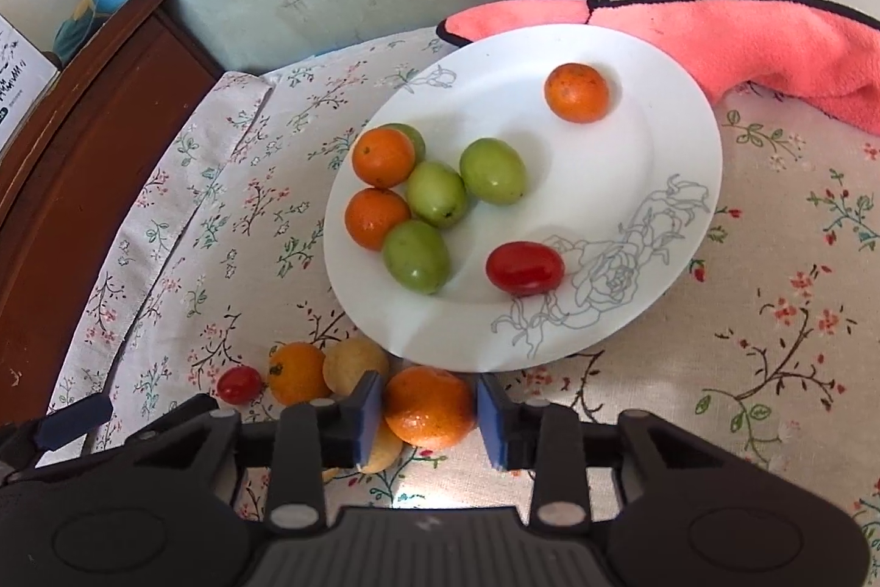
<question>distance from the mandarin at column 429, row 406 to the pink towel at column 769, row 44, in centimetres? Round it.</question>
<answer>22</answer>
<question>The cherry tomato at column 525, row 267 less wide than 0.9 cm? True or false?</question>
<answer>False</answer>
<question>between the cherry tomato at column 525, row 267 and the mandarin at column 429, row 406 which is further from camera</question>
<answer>cherry tomato</answer>
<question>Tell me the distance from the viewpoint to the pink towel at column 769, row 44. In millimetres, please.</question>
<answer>144</answer>
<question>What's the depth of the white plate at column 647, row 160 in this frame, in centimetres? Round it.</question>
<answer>18</answer>
